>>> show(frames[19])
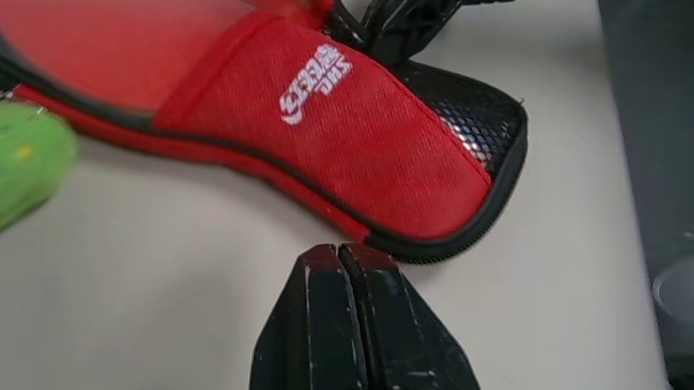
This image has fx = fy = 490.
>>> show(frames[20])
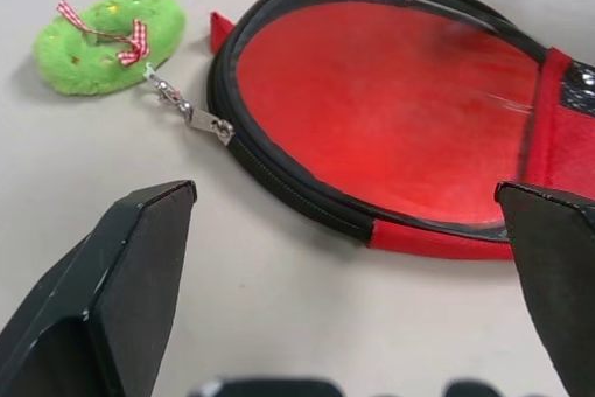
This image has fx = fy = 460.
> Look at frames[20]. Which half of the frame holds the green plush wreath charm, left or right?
left
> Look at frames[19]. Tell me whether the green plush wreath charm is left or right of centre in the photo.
left
